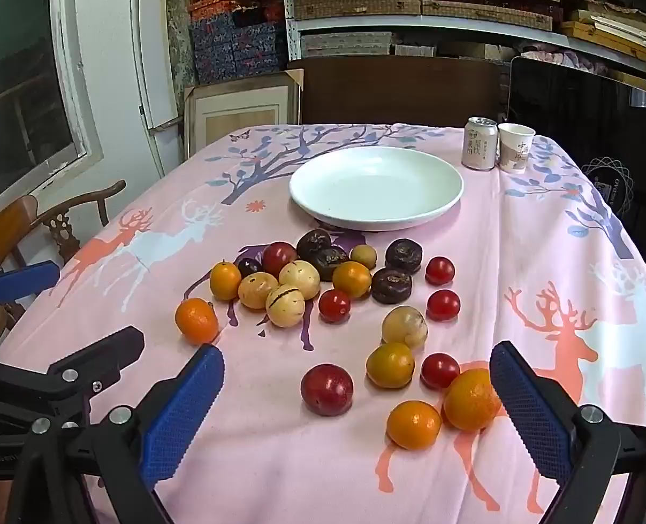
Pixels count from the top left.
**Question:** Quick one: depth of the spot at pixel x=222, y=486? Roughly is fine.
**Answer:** 0.19 metres

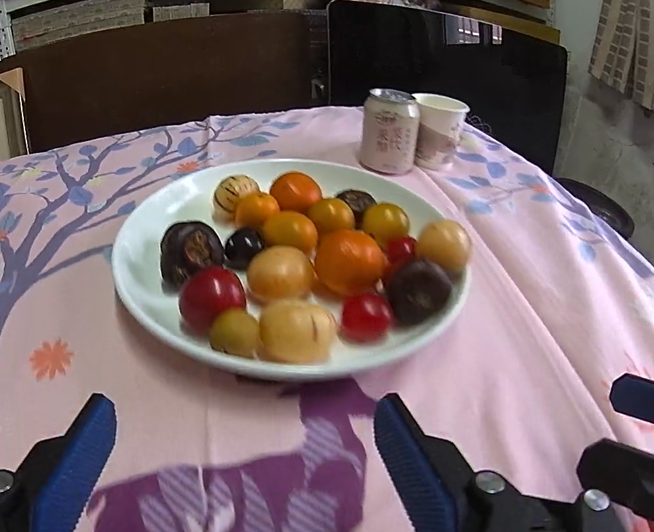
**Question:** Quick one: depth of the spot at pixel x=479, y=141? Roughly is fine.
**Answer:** 0.57 metres

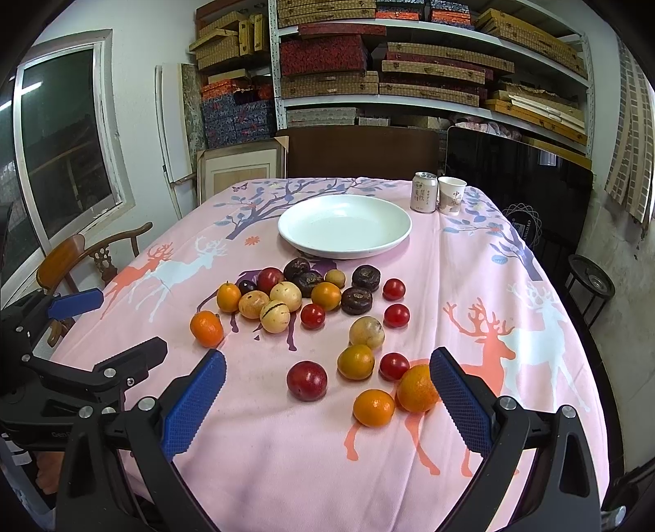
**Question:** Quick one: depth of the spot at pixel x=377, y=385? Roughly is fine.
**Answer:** 0.23 metres

